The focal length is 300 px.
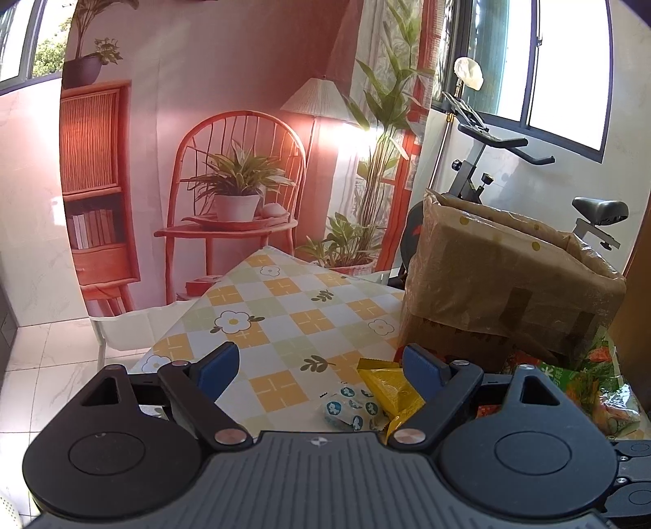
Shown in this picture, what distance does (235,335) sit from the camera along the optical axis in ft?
1.389

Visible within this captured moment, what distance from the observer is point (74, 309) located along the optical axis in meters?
0.958

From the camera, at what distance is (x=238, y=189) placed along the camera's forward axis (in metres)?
0.845

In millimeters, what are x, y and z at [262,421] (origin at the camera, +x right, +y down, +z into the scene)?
(-63, 162, 305)

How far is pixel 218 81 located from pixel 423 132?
79.7cm

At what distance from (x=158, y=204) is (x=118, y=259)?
0.203 metres

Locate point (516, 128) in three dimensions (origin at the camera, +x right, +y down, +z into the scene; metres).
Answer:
(1.042, -0.777, 1.228)

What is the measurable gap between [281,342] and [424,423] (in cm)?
37.5

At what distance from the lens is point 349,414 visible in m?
0.298

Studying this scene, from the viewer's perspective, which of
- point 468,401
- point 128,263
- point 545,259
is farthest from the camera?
point 128,263

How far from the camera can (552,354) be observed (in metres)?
0.309

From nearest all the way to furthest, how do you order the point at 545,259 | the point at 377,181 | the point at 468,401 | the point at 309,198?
the point at 468,401
the point at 545,259
the point at 309,198
the point at 377,181

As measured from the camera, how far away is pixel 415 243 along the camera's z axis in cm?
151.2

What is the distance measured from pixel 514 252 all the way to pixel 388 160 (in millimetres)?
878

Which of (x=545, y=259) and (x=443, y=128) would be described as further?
(x=443, y=128)

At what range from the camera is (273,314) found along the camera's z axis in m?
0.482

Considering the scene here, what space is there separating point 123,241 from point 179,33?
0.590m

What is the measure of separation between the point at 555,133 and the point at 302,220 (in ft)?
4.527

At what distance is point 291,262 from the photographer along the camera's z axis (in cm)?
65.1

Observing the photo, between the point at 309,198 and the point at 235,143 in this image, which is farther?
the point at 309,198

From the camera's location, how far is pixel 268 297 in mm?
522

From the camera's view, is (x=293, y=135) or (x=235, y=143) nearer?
(x=235, y=143)

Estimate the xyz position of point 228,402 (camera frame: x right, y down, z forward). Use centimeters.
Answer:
(-10.6, 14.7, 32.0)
